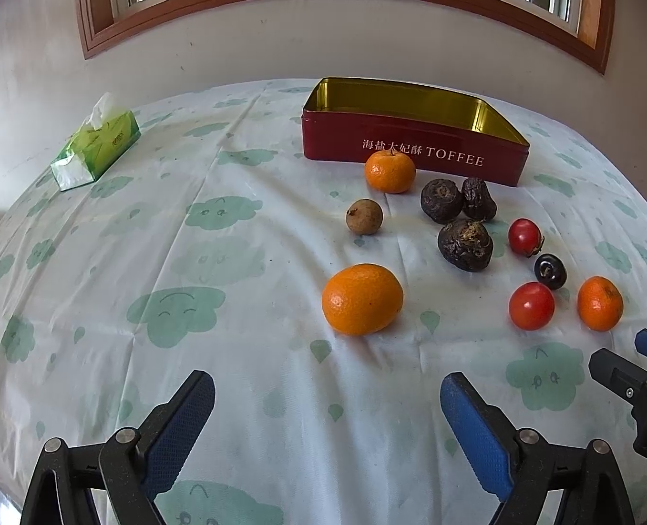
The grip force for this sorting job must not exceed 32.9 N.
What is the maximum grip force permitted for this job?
The maximum permitted grip force is 32.9 N.

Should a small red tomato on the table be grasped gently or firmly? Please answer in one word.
Gently

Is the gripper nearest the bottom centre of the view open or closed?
The gripper is open.

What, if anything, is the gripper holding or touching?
The gripper is not holding or touching any object.

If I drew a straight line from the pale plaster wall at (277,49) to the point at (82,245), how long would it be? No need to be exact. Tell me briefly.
Approximately 25 in.

